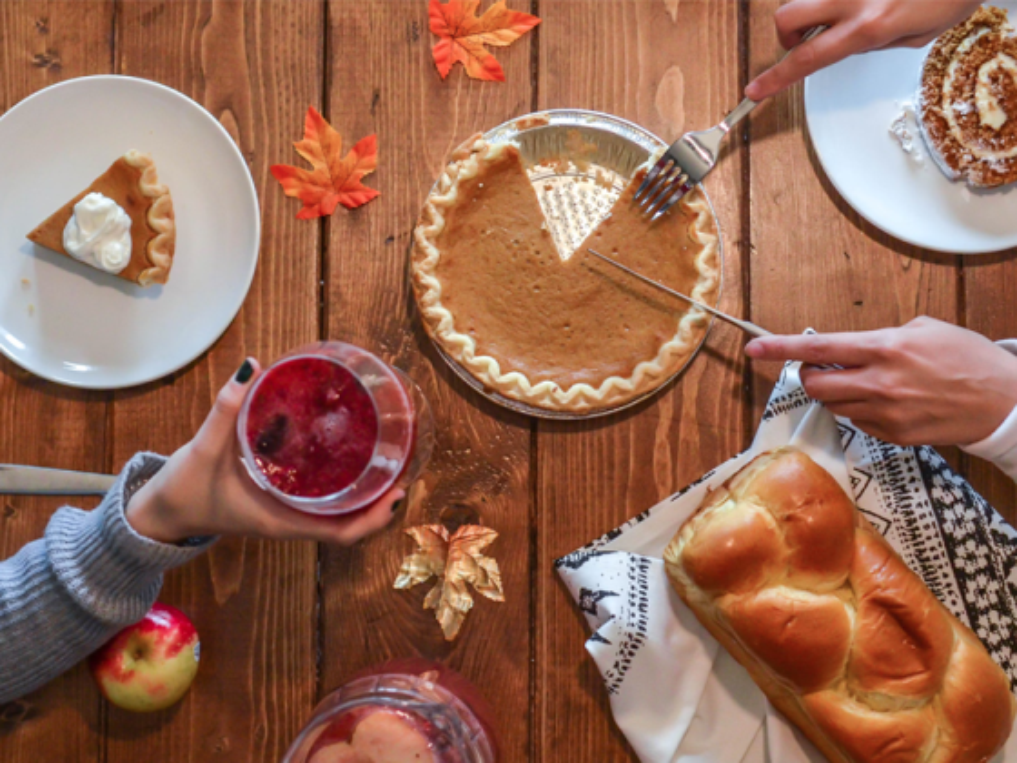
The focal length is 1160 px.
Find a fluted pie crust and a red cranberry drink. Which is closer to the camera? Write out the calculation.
Fluted pie crust: pixel (551, 293), depth ≈ 86.4 cm
Red cranberry drink: pixel (333, 429), depth ≈ 70.7 cm
Compare the depths: 70.7 < 86.4
Closer: red cranberry drink
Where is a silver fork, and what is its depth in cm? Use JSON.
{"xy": [692, 158], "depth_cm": 85.0}
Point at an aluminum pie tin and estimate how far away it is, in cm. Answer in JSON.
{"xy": [578, 208], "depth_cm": 88.0}
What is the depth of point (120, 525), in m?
0.773
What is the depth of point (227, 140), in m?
0.859
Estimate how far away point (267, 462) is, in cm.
70.1
